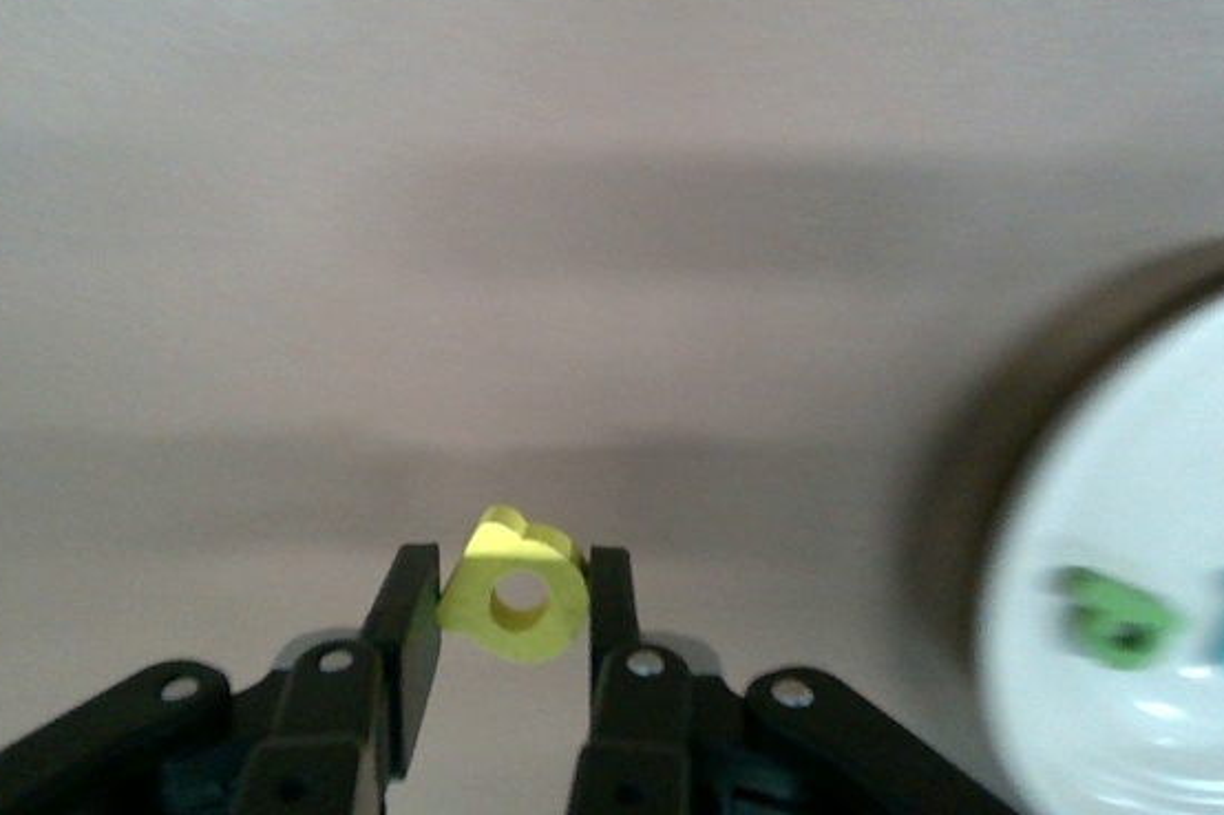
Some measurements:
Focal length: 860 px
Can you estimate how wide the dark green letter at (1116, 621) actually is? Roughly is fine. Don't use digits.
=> three centimetres
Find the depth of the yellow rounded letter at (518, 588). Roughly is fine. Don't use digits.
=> sixteen centimetres
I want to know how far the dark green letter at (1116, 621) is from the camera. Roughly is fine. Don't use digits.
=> twenty-four centimetres
